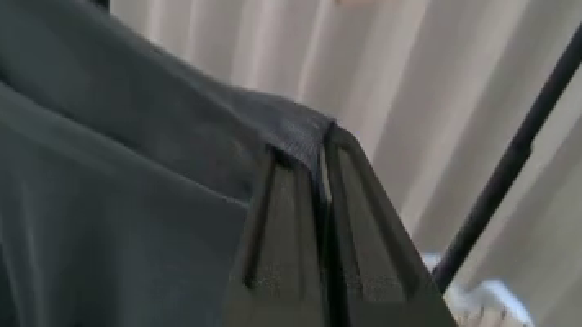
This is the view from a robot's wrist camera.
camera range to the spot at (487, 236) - 1.33 m
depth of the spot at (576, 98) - 1.11 m
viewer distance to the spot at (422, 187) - 1.42 m
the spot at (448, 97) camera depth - 1.30 m
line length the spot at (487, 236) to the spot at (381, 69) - 0.49 m
